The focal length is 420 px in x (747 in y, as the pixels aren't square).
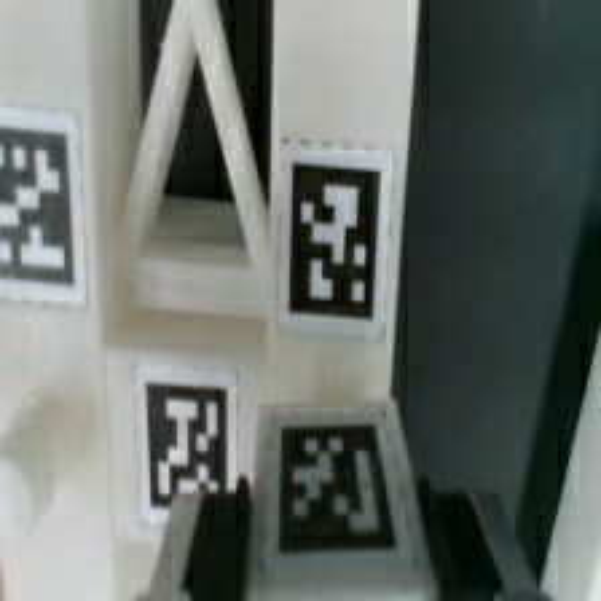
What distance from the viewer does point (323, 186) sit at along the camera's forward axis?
99 millimetres

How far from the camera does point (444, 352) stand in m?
0.21

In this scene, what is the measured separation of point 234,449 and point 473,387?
0.14 metres

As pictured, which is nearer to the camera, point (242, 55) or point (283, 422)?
point (283, 422)

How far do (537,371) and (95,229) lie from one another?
200mm

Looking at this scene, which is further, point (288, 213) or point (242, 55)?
point (242, 55)

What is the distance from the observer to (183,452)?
11.0 centimetres

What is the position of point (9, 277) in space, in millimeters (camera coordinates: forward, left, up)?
(104, 72, 2)

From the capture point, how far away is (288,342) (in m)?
0.10

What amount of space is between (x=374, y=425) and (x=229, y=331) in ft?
0.14

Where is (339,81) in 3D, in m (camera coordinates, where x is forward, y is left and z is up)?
(0.095, -0.008, 0.027)

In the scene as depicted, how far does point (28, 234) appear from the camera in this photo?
102mm

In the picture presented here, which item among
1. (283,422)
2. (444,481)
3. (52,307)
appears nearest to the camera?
(283,422)

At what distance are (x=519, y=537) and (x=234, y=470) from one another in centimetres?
18.3

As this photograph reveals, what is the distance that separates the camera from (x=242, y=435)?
109mm

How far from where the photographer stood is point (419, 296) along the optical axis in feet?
0.67

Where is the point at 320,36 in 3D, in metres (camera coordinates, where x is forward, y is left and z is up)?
(0.094, -0.003, 0.032)

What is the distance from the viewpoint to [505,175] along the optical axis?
0.635 feet

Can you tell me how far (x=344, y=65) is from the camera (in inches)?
3.72

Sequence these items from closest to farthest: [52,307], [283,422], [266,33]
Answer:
[283,422], [52,307], [266,33]

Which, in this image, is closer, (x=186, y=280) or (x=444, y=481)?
(x=186, y=280)

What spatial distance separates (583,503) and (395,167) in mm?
172
